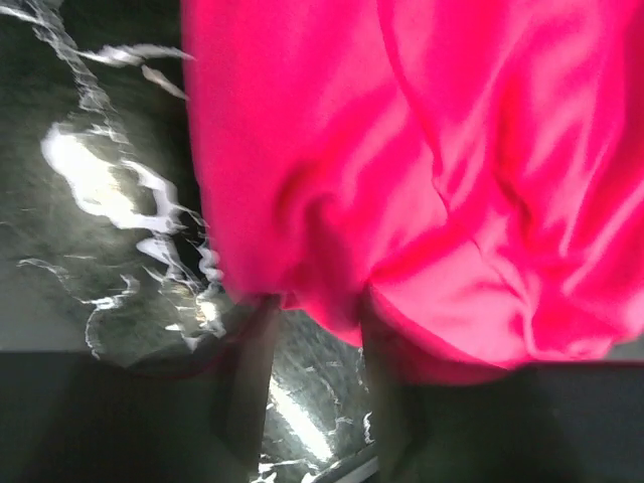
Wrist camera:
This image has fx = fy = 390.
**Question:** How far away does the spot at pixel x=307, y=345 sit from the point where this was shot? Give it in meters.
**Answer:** 0.173 m.

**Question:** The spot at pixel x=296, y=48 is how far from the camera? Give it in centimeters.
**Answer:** 11.4 cm.

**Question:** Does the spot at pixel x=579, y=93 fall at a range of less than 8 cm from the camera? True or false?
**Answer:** False.

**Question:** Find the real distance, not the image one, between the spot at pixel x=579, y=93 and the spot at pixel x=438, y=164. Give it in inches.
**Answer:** 2.3 in.

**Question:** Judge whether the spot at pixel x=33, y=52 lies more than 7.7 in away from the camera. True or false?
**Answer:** False.

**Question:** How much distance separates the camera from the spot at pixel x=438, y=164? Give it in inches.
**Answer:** 5.6 in.

